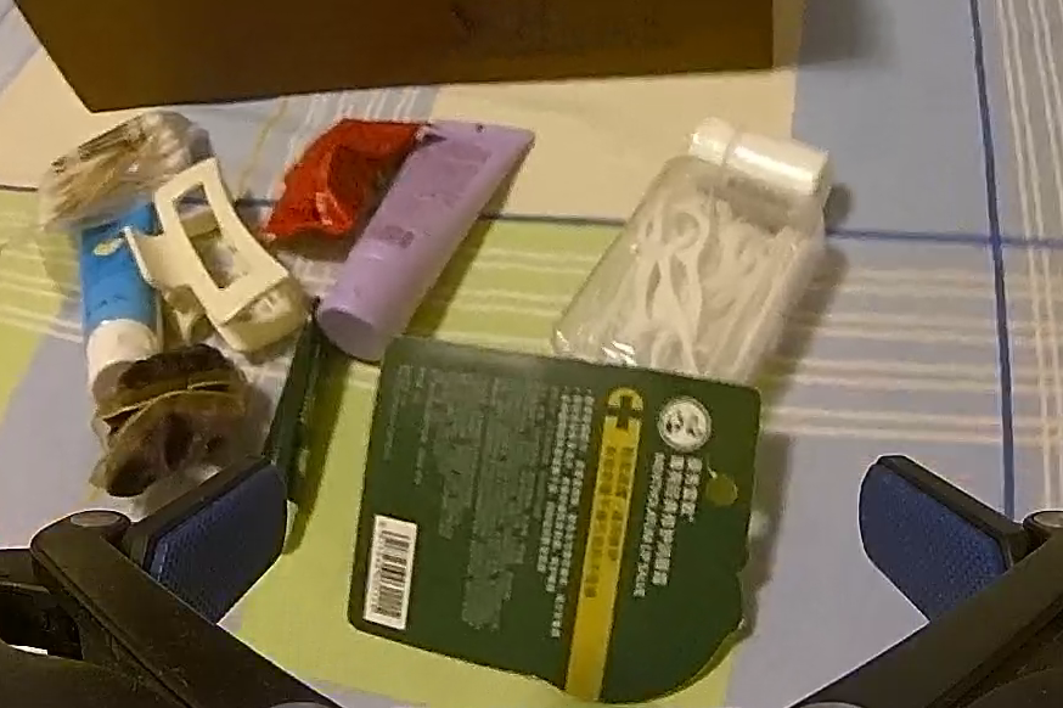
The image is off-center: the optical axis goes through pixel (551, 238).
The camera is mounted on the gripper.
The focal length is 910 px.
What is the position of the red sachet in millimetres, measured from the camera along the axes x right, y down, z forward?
(-82, -20, 325)

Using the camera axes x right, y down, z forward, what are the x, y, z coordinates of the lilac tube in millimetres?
(-37, -27, 332)

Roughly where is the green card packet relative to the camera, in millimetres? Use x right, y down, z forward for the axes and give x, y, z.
(0, 73, 235)

